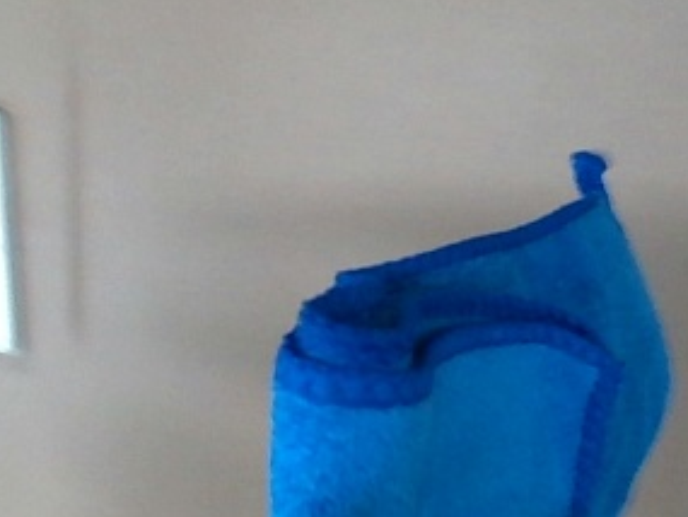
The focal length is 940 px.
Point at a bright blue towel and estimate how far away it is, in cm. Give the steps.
Location: (471, 392)
Edge pixels: (285, 338), (630, 477)
Span in pixels = sqrt((630 - 285)^2 + (477 - 338)^2) = 372 px
True span ≈ 6.2 cm
Distance = focal length * true span / span in pixels = 940 * 6.2 / 372 = 15.7 cm
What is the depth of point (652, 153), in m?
0.453
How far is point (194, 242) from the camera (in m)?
0.704
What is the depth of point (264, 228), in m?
0.648
